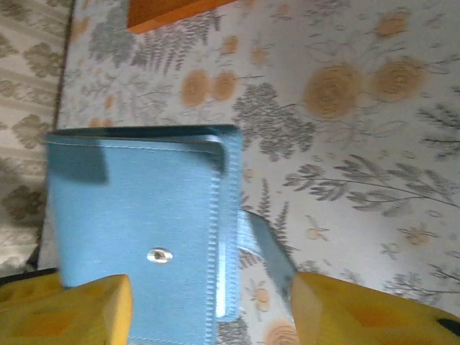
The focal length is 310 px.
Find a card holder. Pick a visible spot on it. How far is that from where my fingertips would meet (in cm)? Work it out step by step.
Where the fingertips would meet: pixel (212, 288), depth ≈ 9.3 cm
Card holder: pixel (138, 219), depth ≈ 12.4 cm
Ahead = object depth − fingertip depth = 12.4 − 9.3 = 3.1 cm
Right of the fingertips ≈ -2.9 cm
Down from the fingertips ≈ -1.6 cm
Straight-line distance = √(ahead² + right² + down²) = √(3.1² + (-2.9)² + (-1.6)²) = 4.5 cm
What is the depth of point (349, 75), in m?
0.217
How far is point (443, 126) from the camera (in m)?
0.177
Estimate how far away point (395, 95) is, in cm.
19.6
